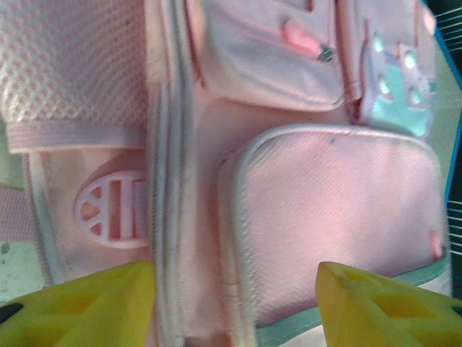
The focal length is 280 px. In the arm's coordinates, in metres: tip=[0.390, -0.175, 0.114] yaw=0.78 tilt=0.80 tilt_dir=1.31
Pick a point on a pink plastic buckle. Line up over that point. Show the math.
Pink plastic buckle: pixel (110, 207)
Going straight down, the gripper lands at: (181, 247)
Offset right in the picture ≈ -0.022 m
Offset up in the picture ≈ 0.016 m
Picture right, in the arm's axes = (cos(yaw), sin(yaw)) = (cos(0.78), sin(0.78)) = (0.711, 0.703)
Picture up, in the arm's axes = (-sin(yaw), cos(yaw)) = (-0.703, 0.711)
Move = offset right * picture right + offset up * picture up = -0.022 * (0.711, 0.703) + 0.016 * (-0.703, 0.711) = (-0.027, -0.004) m
Goal = tip + move = (0.390, -0.175) + (-0.027, -0.004) = (0.363, -0.179) m
Distance to move = sqrt((-0.027)^2 + (-0.004)^2) = 0.027 m
Lined up before moving (within 0.02 m)? 0.027 >= 0.02, so no
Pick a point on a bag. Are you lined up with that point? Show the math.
Bag: pixel (234, 144)
Going straight down, the gripper lands at: (181, 247)
Offset right in the picture ≈ 0.036 m
Offset up in the picture ≈ 0.043 m
Picture right, in the arm's axes = (cos(yaw), sin(yaw)) = (cos(0.78), sin(0.78)) = (0.711, 0.703)
Picture up, in the arm's axes = (-sin(yaw), cos(yaw)) = (-0.703, 0.711)
Move = offset right * picture right + offset up * picture up = 0.036 * (0.711, 0.703) + 0.043 * (-0.703, 0.711) = (-0.005, 0.056) m
Goal = tip + move = (0.390, -0.175) + (-0.005, 0.056) = (0.385, -0.119) m
Distance to move = sqrt((-0.005)^2 + 0.056^2) = 0.056 m
Lined up (within 0.02 m)? 0.056 >= 0.02, so no
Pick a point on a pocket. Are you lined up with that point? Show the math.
Pocket: pixel (265, 53)
Going straight down, the gripper lands at: (181, 247)
Offset right in the picture ≈ 0.047 m
Offset up in the picture ≈ 0.087 m
Picture right, in the arm's axes = (cos(yaw), sin(yaw)) = (cos(0.78), sin(0.78)) = (0.711, 0.703)
Picture up, in the arm's axes = (-sin(yaw), cos(yaw)) = (-0.703, 0.711)
Move = offset right * picture right + offset up * picture up = 0.047 * (0.711, 0.703) + 0.087 * (-0.703, 0.711) = (-0.028, 0.095) m
Goal = tip + move = (0.390, -0.175) + (-0.028, 0.095) = (0.362, -0.080) m
Distance to move = sqrt((-0.028)^2 + 0.095^2) = 0.099 m
Lined up (within 0.02 m)? 0.099 >= 0.02, so no
